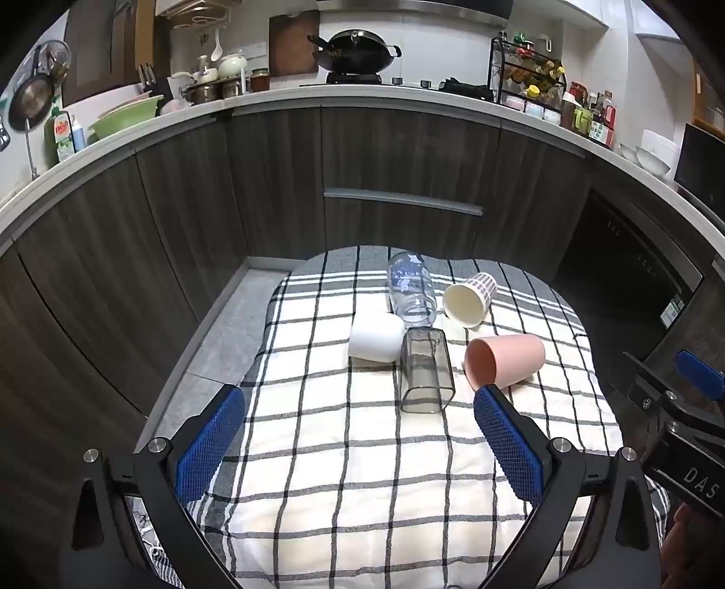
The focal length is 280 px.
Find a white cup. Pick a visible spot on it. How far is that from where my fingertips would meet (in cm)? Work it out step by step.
Where the fingertips would meet: at (358, 378), depth ≈ 13.1 cm
White cup: at (375, 338), depth ≈ 33.6 cm
Ahead = object depth - fingertip depth = 33.6 - 13.1 = 20.5 cm
Right of the fingertips ≈ 2.0 cm
Down from the fingertips ≈ 0.4 cm
Straight-line distance = √(ahead² + right² + down²) = √(20.5² + 2.0² + 0.4²) = 20.6 cm
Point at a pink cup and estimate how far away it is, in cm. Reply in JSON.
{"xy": [505, 359], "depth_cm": 30.0}
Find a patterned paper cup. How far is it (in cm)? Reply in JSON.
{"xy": [469, 298], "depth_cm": 39.7}
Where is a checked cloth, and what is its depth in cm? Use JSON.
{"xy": [362, 475], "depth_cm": 26.3}
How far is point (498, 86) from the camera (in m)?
0.814
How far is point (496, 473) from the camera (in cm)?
25.5
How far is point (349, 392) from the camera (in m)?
0.340
